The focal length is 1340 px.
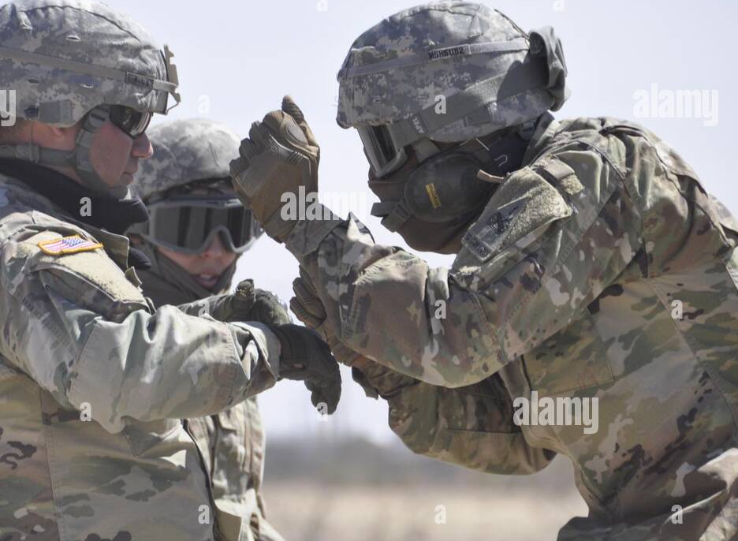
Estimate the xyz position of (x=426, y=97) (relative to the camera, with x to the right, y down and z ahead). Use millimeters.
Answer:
(265, -792, 6131)

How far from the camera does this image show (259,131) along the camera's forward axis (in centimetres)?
590

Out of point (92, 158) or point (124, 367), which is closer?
point (124, 367)

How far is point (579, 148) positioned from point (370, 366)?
4.96ft

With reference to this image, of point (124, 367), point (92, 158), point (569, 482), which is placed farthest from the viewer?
point (569, 482)

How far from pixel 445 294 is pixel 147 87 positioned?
1.73m

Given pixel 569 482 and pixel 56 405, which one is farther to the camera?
pixel 569 482

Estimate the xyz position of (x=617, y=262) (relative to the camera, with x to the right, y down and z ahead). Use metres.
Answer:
(1.03, -0.03, 5.59)

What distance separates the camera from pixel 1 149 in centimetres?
586

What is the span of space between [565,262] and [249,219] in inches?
114

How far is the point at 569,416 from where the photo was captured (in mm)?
5836

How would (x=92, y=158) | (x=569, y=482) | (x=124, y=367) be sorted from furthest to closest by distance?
1. (x=569, y=482)
2. (x=92, y=158)
3. (x=124, y=367)

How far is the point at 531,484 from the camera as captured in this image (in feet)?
132

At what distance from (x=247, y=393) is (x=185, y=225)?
2550mm

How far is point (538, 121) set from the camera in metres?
6.26

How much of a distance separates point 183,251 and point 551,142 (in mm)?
2625

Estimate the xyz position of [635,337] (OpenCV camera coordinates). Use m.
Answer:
(1.12, 0.28, 5.72)

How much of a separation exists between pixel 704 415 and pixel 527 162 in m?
1.37

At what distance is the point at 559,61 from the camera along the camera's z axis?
20.7ft

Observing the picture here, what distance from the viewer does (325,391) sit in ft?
19.8

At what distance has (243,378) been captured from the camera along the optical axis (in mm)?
5390

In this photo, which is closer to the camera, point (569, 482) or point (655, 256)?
point (655, 256)

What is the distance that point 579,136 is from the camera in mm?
5790
